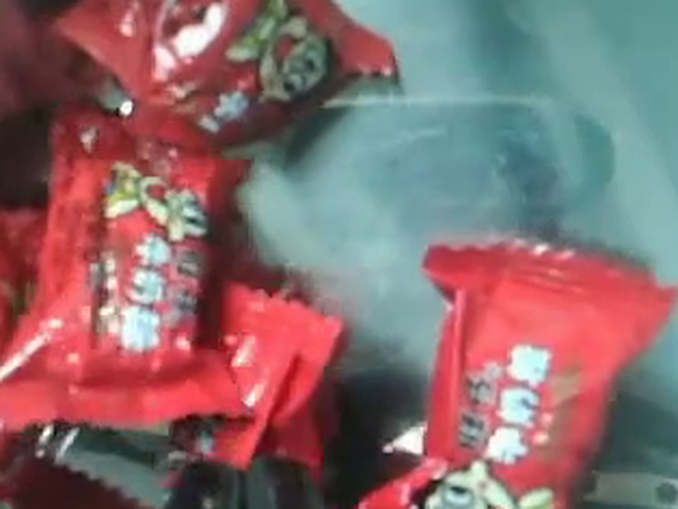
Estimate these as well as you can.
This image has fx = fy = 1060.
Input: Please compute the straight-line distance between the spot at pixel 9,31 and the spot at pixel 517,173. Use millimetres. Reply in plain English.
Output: 64 mm or so.
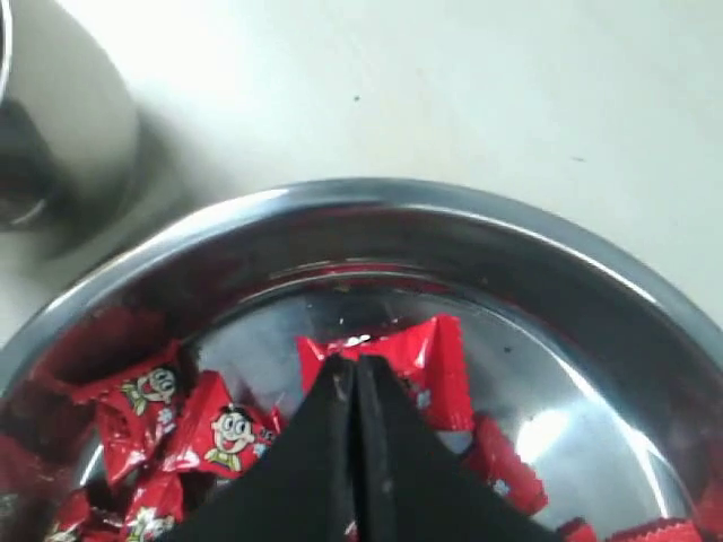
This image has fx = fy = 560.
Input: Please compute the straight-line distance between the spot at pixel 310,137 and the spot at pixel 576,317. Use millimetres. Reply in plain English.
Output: 98 mm or so.
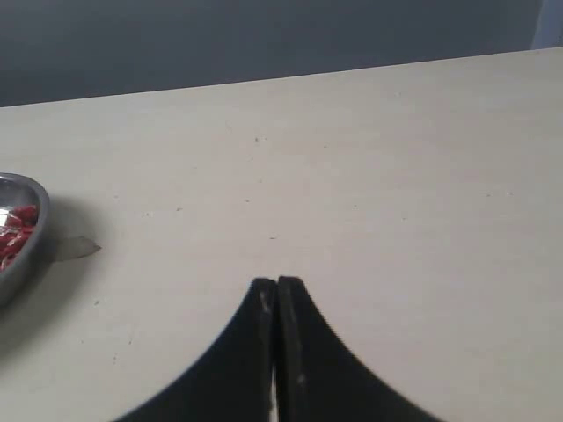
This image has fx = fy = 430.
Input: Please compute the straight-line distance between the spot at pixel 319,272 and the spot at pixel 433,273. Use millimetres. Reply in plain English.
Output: 83 mm or so.
